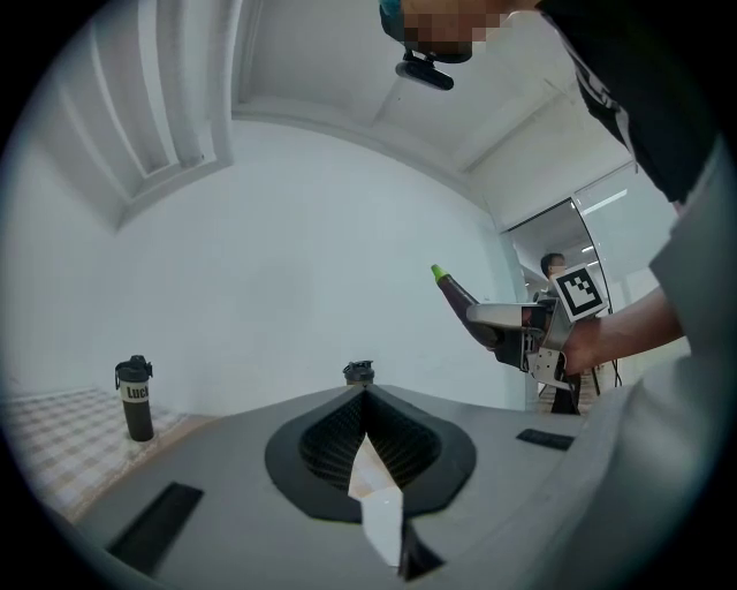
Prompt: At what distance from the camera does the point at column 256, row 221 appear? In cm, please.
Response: 65.4 centimeters

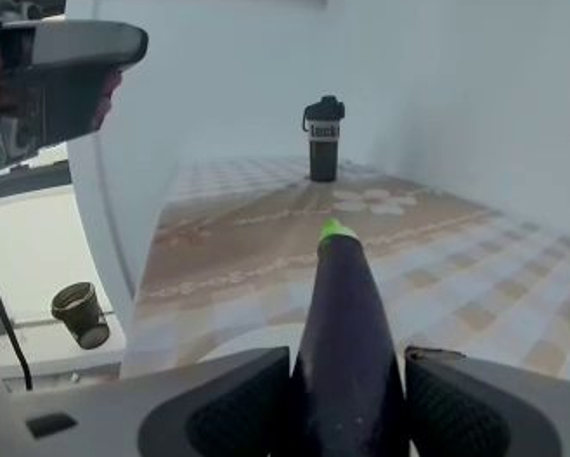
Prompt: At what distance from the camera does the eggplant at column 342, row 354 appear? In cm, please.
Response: 9.5 centimeters

